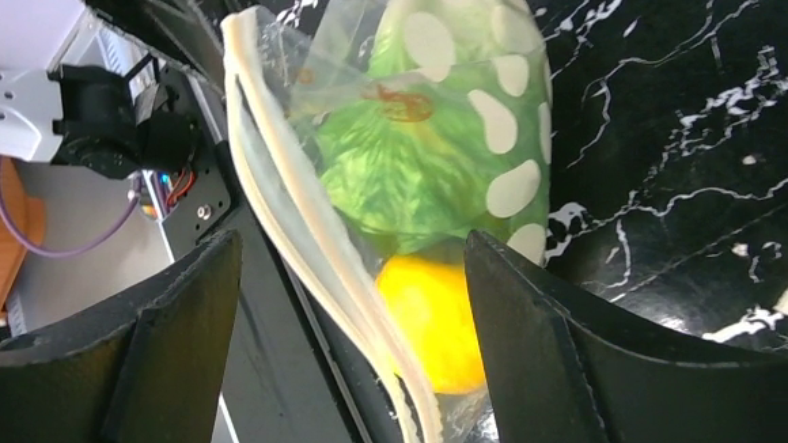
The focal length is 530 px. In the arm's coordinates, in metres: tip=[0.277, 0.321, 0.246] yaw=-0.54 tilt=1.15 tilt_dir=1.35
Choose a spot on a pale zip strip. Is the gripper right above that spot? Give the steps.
Pale zip strip: at (264, 208)
Where the gripper would land: (563, 254)
Offset right in the image: about -0.025 m
Offset up in the image: about 0.010 m
Image right, in the arm's axes = (cos(yaw), sin(yaw)) = (cos(-0.54), sin(-0.54)) = (0.858, -0.514)
Image up, in the arm's axes = (-sin(yaw), cos(yaw)) = (0.514, 0.858)
Move = offset right * image right + offset up * image up = -0.025 * (0.858, -0.514) + 0.010 * (0.514, 0.858) = (-0.016, 0.021) m
Goal = tip + move = (0.277, 0.321) + (-0.016, 0.021) = (0.261, 0.342) m
Length of the move = sqrt((-0.016)^2 + 0.021^2) = 0.026 m
Lined up (within 0.02 m)? 0.026 >= 0.02, so no
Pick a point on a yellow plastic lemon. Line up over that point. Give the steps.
Yellow plastic lemon: at (432, 315)
Where the gripper would land: (563, 254)
Offset right in the image: about -0.031 m
Offset up in the image: about -0.030 m
Image right, in the arm's axes = (cos(yaw), sin(yaw)) = (cos(-0.54), sin(-0.54)) = (0.858, -0.514)
Image up, in the arm's axes = (-sin(yaw), cos(yaw)) = (0.514, 0.858)
Move = offset right * image right + offset up * image up = -0.031 * (0.858, -0.514) + (-0.030) * (0.514, 0.858) = (-0.042, -0.010) m
Goal = tip + move = (0.277, 0.321) + (-0.042, -0.010) = (0.235, 0.311) m
Length of the move = sqrt((-0.042)^2 + (-0.010)^2) = 0.043 m
Lined up already (within 0.02 m)? 0.043 >= 0.02, so no
